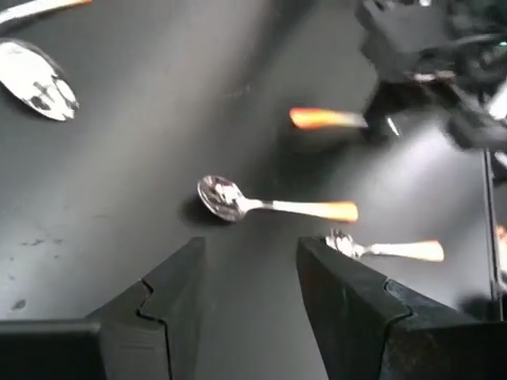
After trading the spots of the orange handle near 308,117 and the silver spoon near 26,72, which way would the orange handle near 308,117 have moved in the picture, left or right?
left
If the gripper were lined up over the orange handle near 308,117 but meant to reach the silver spoon near 26,72, which way should it shift in the image, left or right?
left
Suppose the orange handle near 308,117 were placed in the silver spoon near 26,72's spot. Would it appear larger in the camera image than it does now?
yes
If the silver spoon near 26,72 and the orange handle near 308,117 were lined up directly in front of the lens without changing how far each is from it, which would stay fully visible, the silver spoon near 26,72 or the orange handle near 308,117?
the silver spoon
